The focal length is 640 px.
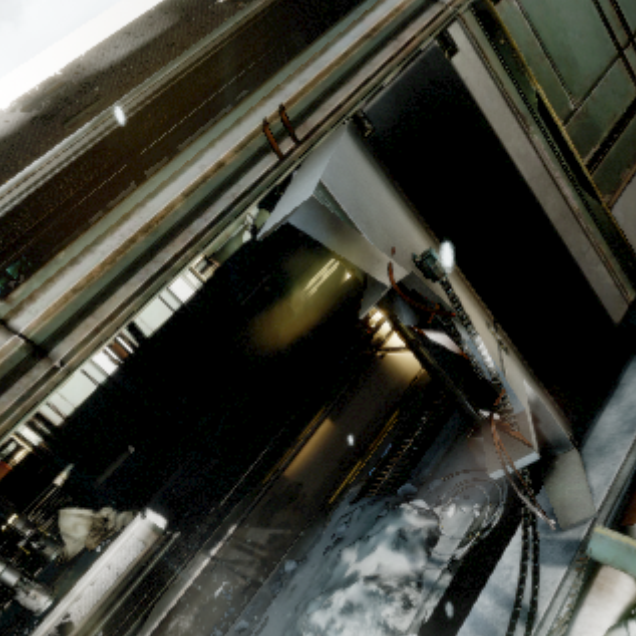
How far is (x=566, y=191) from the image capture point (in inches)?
194

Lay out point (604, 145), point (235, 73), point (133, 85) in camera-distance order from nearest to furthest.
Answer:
point (604, 145), point (133, 85), point (235, 73)

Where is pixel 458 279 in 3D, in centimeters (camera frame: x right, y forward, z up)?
(90, 399, 23)

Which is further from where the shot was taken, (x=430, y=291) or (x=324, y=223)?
(x=430, y=291)

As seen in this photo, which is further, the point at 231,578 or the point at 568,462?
the point at 231,578

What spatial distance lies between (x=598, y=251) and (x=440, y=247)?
1840mm

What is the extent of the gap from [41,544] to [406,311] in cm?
777

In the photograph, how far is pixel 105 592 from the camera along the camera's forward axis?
881 centimetres

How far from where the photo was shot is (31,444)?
10521 mm

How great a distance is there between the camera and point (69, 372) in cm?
319

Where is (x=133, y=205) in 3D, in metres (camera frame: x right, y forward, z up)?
(-1.01, 3.81, 0.61)

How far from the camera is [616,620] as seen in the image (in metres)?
3.23

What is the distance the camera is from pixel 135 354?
11.2 metres

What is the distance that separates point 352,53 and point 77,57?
299cm

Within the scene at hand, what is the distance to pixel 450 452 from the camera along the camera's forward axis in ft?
17.7

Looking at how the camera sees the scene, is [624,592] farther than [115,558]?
No

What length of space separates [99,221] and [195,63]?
7.12ft

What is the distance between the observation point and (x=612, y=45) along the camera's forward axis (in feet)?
16.8

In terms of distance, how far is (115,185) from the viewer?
34.8 ft

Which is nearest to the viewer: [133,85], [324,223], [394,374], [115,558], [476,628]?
[324,223]

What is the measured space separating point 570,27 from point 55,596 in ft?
30.3

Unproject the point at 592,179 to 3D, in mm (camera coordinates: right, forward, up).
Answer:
(2154, 4878, 1062)

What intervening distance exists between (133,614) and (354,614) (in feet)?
15.9
